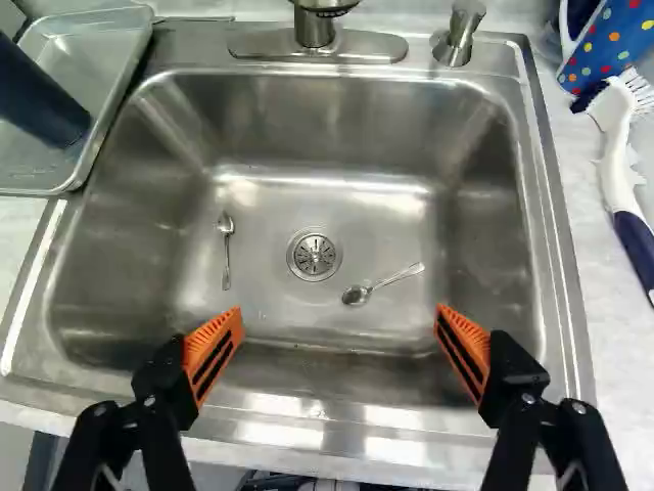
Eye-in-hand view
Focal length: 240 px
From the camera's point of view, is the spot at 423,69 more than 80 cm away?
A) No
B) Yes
A
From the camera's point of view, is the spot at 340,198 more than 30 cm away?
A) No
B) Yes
B
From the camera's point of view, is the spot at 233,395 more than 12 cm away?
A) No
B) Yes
B
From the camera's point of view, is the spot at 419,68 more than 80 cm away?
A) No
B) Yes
A
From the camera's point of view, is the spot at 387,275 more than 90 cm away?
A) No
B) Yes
A
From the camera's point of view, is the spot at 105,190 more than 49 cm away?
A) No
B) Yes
A
